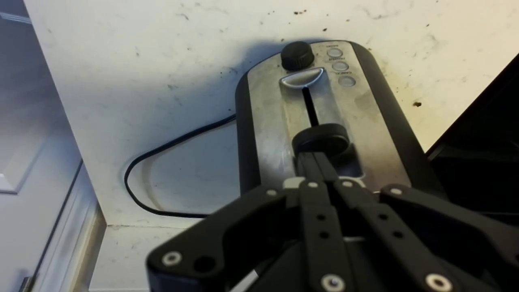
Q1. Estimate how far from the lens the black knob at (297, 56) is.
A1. Roughly 25.0 cm.

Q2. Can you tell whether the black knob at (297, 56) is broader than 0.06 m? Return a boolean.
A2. false

